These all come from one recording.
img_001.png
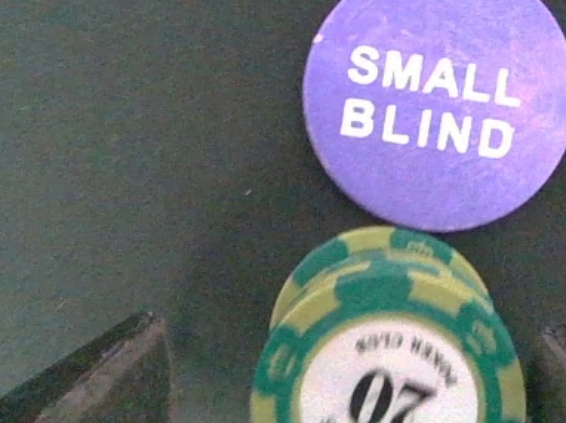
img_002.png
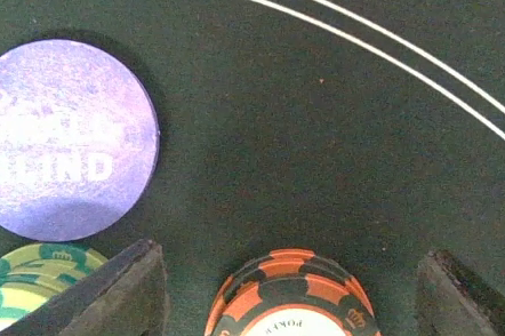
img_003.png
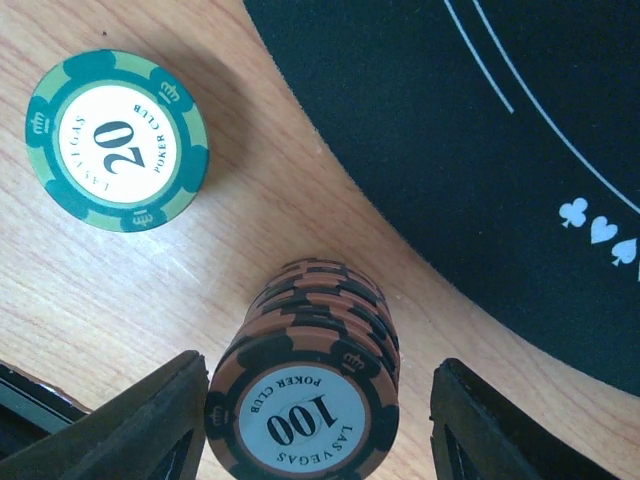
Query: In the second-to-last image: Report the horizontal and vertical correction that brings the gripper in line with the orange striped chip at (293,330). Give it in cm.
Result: 0.0 centimeters left, 1.3 centimeters down.
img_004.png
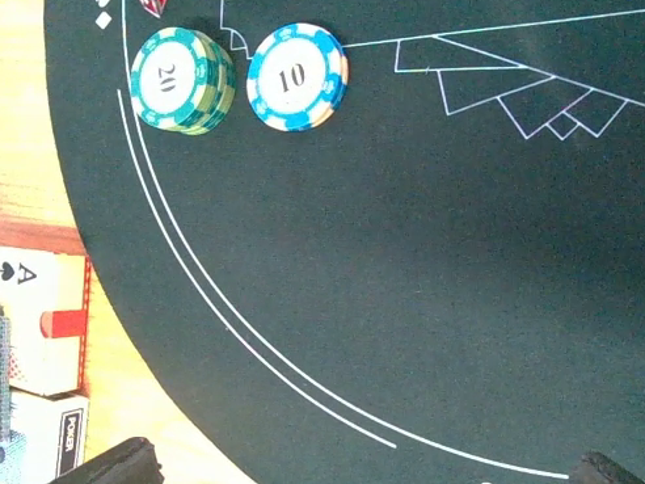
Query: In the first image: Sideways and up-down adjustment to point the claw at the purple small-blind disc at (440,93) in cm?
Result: 1.4 centimeters right, 3.7 centimeters up.
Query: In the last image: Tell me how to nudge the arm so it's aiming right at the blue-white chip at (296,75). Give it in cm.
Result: 2.8 centimeters left, 6.2 centimeters up.
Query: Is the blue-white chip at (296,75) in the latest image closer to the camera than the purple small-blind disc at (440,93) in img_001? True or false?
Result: False.
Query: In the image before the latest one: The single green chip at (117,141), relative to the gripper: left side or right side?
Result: Left.
